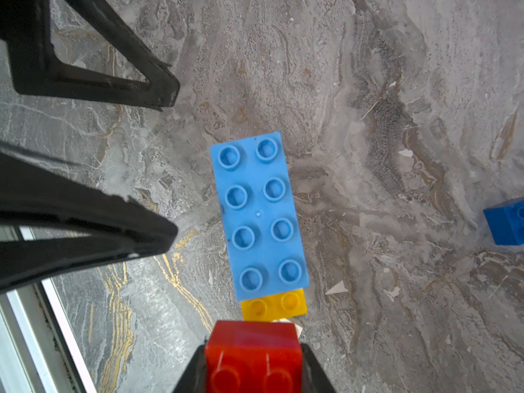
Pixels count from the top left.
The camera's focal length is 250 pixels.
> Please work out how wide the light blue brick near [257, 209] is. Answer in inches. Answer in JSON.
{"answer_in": 1.3}
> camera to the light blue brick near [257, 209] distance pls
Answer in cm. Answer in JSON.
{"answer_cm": 10.8}
